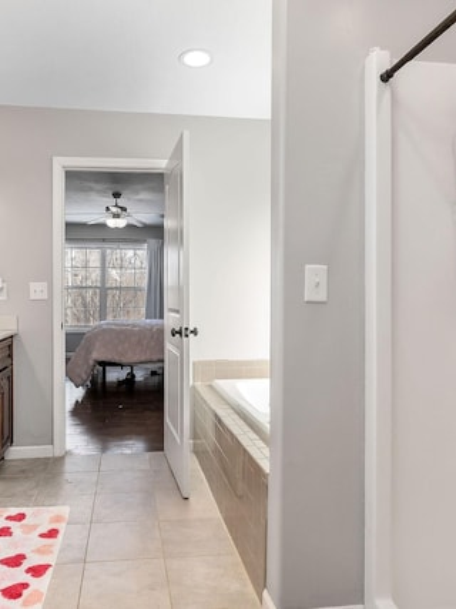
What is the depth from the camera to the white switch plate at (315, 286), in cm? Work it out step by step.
Edges: (316, 264), (315, 303)
Real size across the line of sight ≈ 12.5 cm
Size in pixels = sqrt((316 - 315)^2 + (303 - 264)^2) = 39 px
Focal length ≈ 420 px
Distance = focal length * real size / size in pixels = 420 * 12.5 / 39 = 134.6 cm
